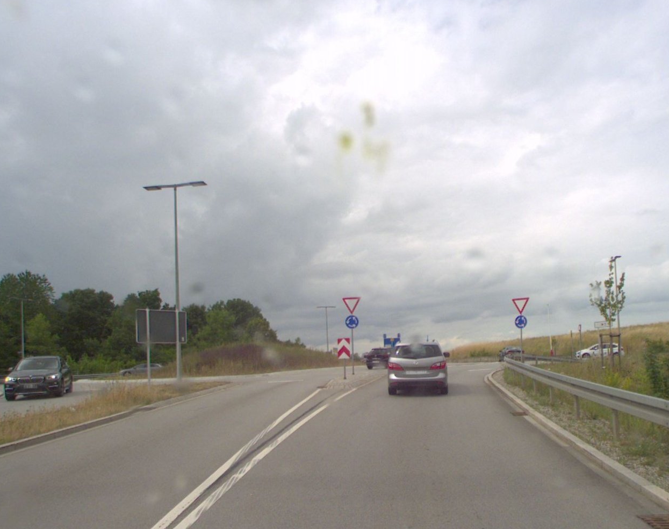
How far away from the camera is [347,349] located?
63.2 ft

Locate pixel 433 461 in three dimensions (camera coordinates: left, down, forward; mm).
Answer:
(-1313, 2536, 6478)

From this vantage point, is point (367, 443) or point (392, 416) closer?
point (367, 443)

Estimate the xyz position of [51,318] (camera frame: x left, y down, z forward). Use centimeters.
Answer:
(4082, 795, 7690)

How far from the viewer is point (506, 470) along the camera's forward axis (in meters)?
6.00

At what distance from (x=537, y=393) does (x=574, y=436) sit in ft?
19.1

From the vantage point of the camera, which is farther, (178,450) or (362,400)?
(362,400)

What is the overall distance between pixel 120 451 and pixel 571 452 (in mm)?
6573

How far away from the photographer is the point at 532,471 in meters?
5.89

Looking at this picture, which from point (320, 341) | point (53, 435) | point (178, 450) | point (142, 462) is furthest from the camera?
point (320, 341)

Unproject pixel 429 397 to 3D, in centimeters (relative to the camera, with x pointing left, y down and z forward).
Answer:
(-272, 372, 1433)

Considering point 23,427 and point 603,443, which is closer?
point 603,443

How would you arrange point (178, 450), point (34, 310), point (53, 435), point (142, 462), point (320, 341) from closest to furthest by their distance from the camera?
point (142, 462) < point (178, 450) < point (53, 435) < point (320, 341) < point (34, 310)

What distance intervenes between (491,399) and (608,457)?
7.36 m

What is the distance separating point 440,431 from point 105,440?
5.71m

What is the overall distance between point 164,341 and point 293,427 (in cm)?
970

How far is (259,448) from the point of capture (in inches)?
299

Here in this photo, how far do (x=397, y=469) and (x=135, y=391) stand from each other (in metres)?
10.0

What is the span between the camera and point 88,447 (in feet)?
26.2

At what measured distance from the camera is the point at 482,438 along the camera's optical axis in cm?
792

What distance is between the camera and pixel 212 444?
26.5ft

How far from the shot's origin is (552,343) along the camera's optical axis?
63.8 metres

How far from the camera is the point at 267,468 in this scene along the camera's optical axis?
6.59m
